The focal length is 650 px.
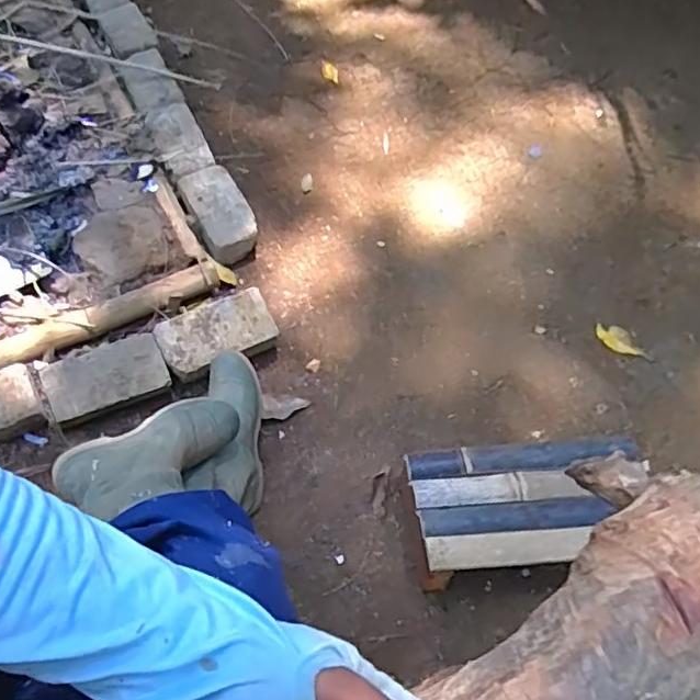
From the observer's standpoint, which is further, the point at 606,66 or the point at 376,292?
the point at 606,66

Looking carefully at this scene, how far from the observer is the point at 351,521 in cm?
106.3

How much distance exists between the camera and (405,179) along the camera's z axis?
154.4cm

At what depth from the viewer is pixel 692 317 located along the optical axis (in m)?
1.361

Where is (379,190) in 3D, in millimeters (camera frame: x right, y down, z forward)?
(54, -357, 1508)

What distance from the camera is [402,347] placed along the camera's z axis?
127.2 cm

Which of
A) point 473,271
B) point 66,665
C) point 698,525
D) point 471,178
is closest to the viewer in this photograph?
point 66,665

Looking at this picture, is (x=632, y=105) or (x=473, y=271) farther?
(x=632, y=105)

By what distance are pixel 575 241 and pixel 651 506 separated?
3.326 ft

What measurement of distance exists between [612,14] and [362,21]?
65.0 centimetres

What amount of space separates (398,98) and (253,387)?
0.947 m

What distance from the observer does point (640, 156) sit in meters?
1.612

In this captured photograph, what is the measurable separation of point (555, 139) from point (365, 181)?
455 millimetres

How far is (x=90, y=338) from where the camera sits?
114.7 centimetres

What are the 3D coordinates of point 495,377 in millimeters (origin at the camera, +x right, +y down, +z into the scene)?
(258, 55, 1256)

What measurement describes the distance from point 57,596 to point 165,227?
1.079 metres

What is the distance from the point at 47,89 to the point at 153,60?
10.55 inches

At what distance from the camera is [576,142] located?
161.5 centimetres

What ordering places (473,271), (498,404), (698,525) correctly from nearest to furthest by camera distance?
(698,525)
(498,404)
(473,271)

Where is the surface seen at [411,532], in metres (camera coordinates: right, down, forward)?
(0.093, 0.298, 1.062)

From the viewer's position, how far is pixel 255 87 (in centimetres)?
168.1

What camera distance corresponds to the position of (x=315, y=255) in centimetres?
138.9

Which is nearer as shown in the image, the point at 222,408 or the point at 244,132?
the point at 222,408
